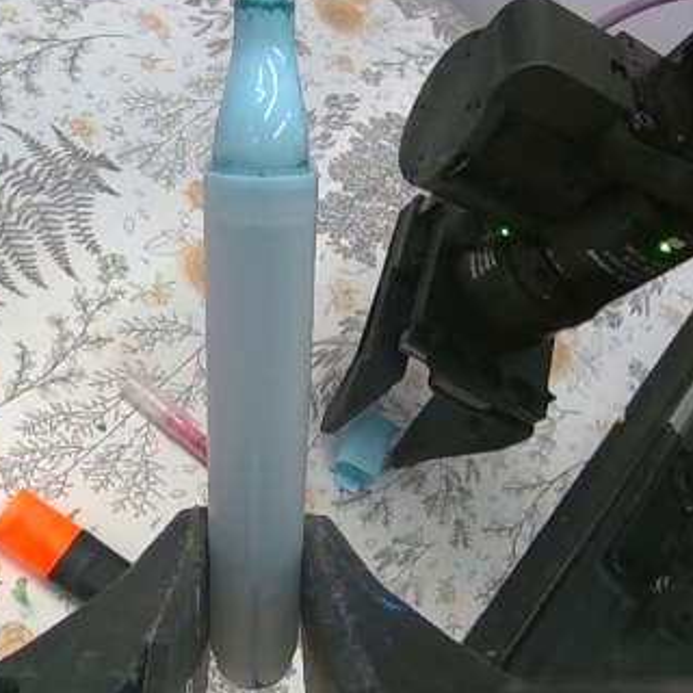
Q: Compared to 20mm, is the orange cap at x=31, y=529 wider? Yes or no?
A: yes
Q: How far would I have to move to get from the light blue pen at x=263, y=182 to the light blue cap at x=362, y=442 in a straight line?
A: approx. 351mm
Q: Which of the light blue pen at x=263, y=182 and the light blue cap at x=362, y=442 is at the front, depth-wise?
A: the light blue pen
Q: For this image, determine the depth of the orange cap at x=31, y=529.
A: approx. 369mm
